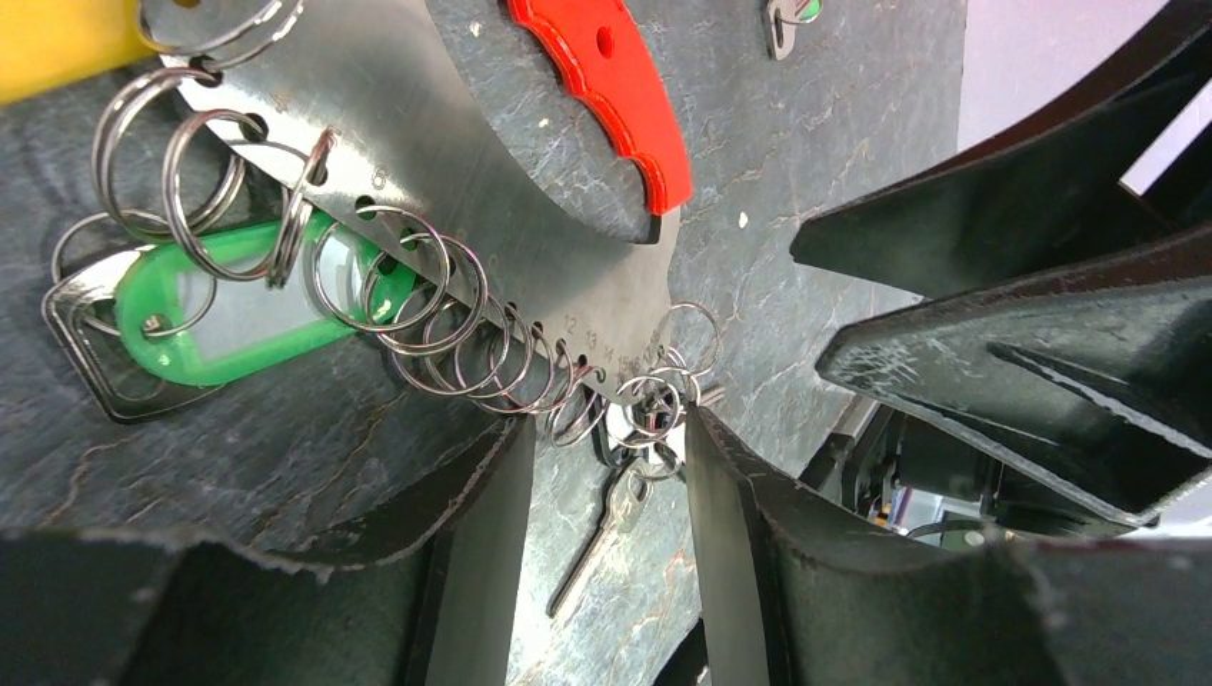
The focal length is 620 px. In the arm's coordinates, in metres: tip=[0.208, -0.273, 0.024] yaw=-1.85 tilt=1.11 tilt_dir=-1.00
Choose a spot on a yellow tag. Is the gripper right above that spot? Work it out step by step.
Yellow tag: pixel (57, 43)
Where the gripper would land: (553, 410)
Offset right in the picture ≈ -0.093 m
Offset up in the picture ≈ 0.065 m
Picture right, in the arm's axes = (cos(yaw), sin(yaw)) = (cos(-1.85), sin(-1.85)) = (-0.276, -0.961)
Picture up, in the arm's axes = (-sin(yaw), cos(yaw)) = (0.961, -0.276)
Move = offset right × picture right + offset up × picture up = -0.093 × (-0.276, -0.961) + 0.065 × (0.961, -0.276) = (0.088, 0.071) m
Goal = tip + move = (0.208, -0.273) + (0.088, 0.071) = (0.296, -0.202) m
Length of the move = √(0.088² + 0.071²) = 0.113 m
Lined up (within 0.02 m)? 0.113 ≥ 0.02, so no
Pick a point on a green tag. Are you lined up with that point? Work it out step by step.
Green tag: pixel (216, 306)
Where the gripper would land: (553, 410)
Offset right in the picture ≈ -0.078 m
Offset up in the picture ≈ 0.033 m
Picture right, in the arm's axes = (cos(yaw), sin(yaw)) = (cos(-1.85), sin(-1.85)) = (-0.276, -0.961)
Picture up, in the arm's axes = (-sin(yaw), cos(yaw)) = (0.961, -0.276)
Move = offset right × picture right + offset up × picture up = -0.078 × (-0.276, -0.961) + 0.033 × (0.961, -0.276) = (0.053, 0.066) m
Goal = tip + move = (0.208, -0.273) + (0.053, 0.066) = (0.261, -0.207) m
Length of the move = √(0.053² + 0.066²) = 0.085 m
Lined up (within 0.02 m)? 0.085 ≥ 0.02, so no
